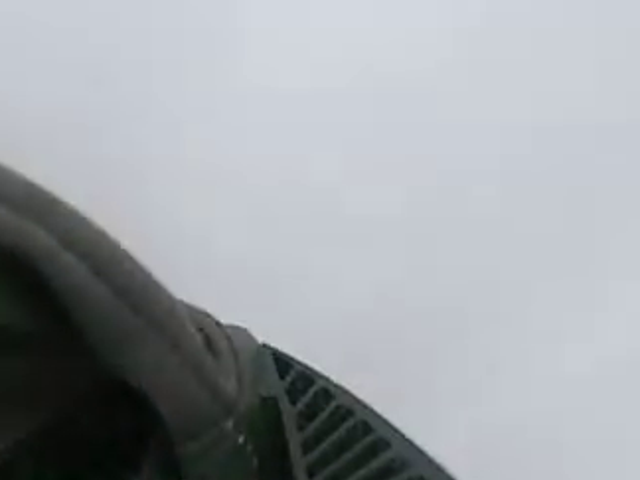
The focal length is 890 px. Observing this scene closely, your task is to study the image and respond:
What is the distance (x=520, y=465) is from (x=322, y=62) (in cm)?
27.0

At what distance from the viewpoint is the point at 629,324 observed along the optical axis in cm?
50.4

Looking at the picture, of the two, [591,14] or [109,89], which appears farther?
[109,89]

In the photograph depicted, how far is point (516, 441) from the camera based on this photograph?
54.4cm

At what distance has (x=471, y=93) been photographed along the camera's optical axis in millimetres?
477

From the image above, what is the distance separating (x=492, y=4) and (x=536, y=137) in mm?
74

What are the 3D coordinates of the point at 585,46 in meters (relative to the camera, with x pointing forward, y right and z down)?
(0.457, 0.136, -0.099)

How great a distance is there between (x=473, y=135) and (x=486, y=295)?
0.10m

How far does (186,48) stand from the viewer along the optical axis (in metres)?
0.50

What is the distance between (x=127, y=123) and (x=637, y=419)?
0.34 metres

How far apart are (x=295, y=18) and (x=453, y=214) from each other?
0.14 metres

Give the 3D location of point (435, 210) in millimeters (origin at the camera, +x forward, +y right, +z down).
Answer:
(504, 65, -17)

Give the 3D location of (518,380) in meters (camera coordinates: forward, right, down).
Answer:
(0.530, 0.117, 0.082)

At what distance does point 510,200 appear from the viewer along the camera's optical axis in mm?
493

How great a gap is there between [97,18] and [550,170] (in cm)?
27.0

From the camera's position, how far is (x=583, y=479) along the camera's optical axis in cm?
54.4

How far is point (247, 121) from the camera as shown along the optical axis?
20.10 inches

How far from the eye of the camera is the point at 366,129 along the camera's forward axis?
49.7cm

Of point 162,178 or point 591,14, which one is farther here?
point 162,178

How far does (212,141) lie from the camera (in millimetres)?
519
